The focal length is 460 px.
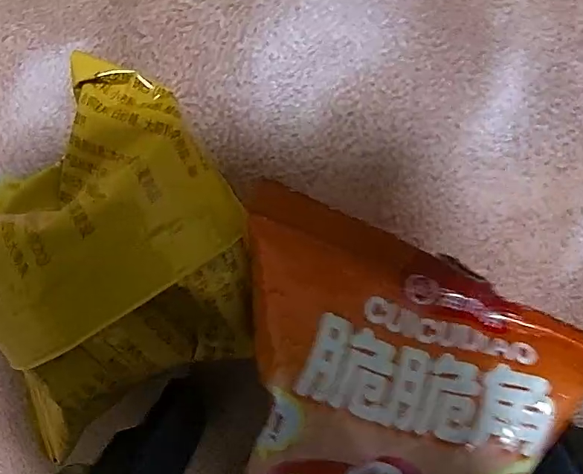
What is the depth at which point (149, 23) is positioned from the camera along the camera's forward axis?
0.095 meters

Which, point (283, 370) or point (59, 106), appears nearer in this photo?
point (283, 370)

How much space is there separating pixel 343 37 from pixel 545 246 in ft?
0.207

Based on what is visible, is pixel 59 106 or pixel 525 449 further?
pixel 59 106

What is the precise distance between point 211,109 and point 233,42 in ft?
0.050

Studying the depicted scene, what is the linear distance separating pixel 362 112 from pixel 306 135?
12mm

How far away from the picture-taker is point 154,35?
0.313 feet

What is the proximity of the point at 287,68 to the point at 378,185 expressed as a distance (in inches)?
1.23

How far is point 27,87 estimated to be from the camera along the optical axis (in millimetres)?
101

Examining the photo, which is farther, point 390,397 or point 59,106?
point 59,106

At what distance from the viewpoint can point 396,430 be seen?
0.073m

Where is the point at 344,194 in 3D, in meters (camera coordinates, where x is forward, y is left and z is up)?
(0.093, -0.011, 0.009)

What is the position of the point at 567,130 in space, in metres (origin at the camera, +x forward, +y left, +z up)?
(0.085, -0.060, 0.024)

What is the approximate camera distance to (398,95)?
0.293 feet

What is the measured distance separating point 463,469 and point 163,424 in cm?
6.1

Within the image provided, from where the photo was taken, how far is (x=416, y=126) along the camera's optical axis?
90 mm

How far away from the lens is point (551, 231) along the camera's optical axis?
8.8 centimetres

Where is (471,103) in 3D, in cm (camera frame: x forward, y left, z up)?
(8.8, -3.7, 2.9)

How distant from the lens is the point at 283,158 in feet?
0.306

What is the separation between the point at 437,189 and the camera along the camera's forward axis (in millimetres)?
91
